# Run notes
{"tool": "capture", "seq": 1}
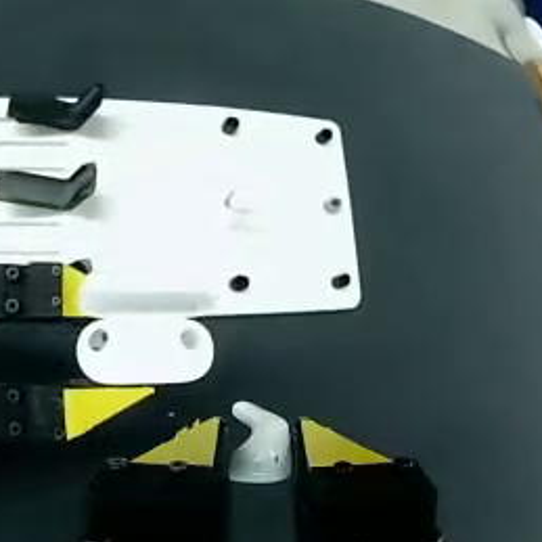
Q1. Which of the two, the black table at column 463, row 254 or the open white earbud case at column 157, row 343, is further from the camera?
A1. black table

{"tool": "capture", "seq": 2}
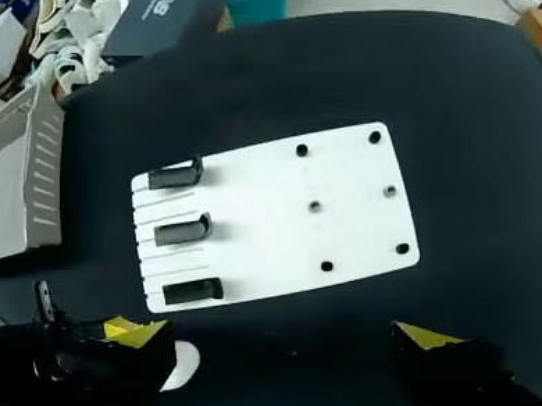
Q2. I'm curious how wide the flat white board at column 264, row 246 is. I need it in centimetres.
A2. 15.8

